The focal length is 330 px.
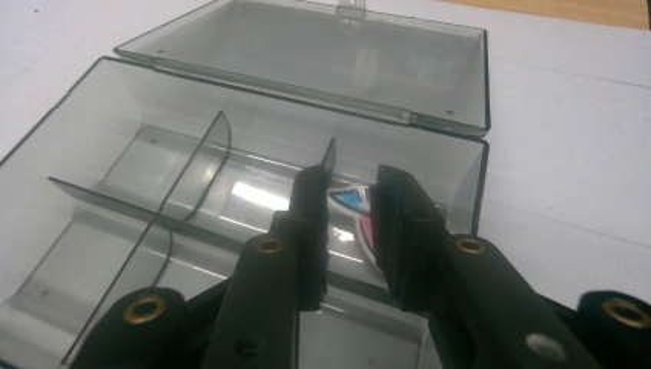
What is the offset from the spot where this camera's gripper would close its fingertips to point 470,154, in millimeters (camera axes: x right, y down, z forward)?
(50, -18, 22)

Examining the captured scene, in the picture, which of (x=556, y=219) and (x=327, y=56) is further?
(x=327, y=56)

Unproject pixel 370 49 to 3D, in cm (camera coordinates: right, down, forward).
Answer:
(3.0, -8.6, 21.5)

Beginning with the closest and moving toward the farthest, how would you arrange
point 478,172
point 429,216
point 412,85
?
point 429,216 → point 478,172 → point 412,85

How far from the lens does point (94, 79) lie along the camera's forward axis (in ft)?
0.528

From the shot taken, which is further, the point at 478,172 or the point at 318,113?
the point at 318,113

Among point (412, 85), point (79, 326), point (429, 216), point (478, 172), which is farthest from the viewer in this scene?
point (412, 85)

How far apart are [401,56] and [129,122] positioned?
0.544ft

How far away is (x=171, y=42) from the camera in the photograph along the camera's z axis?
227 millimetres

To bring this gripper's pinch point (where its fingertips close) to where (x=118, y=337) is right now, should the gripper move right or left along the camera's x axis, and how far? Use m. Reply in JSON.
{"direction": "left", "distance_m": 0.040}

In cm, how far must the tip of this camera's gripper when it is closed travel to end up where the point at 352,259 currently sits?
4.3

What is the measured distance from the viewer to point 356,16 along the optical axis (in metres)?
0.231

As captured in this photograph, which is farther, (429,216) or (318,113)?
(318,113)

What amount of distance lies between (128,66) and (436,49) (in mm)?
178

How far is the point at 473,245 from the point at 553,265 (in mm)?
105

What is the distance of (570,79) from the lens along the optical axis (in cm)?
19.5

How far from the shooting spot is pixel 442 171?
14.8 cm

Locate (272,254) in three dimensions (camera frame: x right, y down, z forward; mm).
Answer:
(-11, 14, 68)

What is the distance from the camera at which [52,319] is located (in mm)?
146

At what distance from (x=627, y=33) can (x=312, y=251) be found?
260 millimetres

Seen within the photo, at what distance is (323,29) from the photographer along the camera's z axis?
227 millimetres

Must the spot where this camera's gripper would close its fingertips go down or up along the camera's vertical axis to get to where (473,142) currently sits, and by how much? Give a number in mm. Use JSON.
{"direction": "up", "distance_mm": 23}

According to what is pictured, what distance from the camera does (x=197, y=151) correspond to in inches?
6.04

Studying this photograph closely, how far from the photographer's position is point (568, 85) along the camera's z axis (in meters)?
0.193

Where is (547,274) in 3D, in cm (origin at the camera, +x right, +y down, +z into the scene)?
(9.6, 3.9, 14.4)

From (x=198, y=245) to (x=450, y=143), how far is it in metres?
0.120

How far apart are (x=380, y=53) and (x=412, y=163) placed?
0.096 meters
